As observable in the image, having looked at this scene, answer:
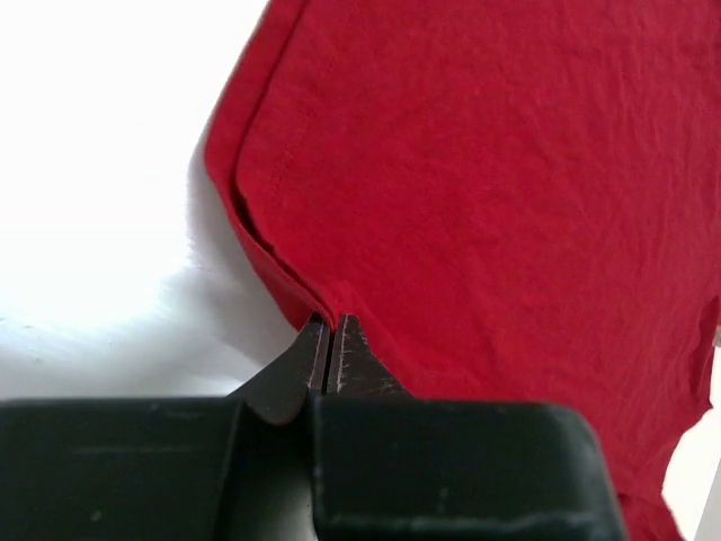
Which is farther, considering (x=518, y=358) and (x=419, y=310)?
(x=518, y=358)

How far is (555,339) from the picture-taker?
1.077 ft

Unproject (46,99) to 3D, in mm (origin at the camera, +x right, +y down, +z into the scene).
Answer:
(-94, -54, 134)

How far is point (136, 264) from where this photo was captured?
0.511 ft

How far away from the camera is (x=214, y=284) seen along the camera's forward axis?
17.3 cm

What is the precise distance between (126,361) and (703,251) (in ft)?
1.88

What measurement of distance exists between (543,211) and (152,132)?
9.50 inches

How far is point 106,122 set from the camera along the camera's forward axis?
0.14 meters

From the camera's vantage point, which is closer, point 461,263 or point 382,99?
point 382,99

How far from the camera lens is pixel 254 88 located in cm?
17.0

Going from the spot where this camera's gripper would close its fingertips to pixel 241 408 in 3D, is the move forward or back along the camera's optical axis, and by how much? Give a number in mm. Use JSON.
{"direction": "back", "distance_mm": 109}

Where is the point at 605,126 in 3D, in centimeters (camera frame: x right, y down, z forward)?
(18.8, -10.9, 32.4)

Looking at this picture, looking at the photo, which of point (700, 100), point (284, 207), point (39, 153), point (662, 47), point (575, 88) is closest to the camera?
point (39, 153)

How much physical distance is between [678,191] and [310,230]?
40.7 cm

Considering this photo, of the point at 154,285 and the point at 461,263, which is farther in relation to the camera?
the point at 461,263

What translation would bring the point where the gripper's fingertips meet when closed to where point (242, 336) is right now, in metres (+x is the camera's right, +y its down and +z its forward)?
(-0.040, 0.009, 0.034)

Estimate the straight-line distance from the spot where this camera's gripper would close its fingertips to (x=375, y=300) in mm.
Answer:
74

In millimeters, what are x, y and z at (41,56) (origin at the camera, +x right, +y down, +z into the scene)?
(-93, -65, 131)

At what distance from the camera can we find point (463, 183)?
0.24 metres

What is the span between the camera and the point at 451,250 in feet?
0.81

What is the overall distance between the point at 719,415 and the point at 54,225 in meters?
0.81

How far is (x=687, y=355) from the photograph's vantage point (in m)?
0.51

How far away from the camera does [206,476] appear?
0.108 ft

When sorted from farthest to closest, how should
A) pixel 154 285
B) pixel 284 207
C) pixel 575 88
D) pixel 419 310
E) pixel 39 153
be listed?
1. pixel 575 88
2. pixel 419 310
3. pixel 284 207
4. pixel 154 285
5. pixel 39 153

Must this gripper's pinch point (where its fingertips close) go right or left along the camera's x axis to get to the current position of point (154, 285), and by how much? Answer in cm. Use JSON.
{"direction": "left", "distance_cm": 6.6}

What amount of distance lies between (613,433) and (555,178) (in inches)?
10.53

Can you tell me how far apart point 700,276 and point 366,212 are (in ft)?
1.55
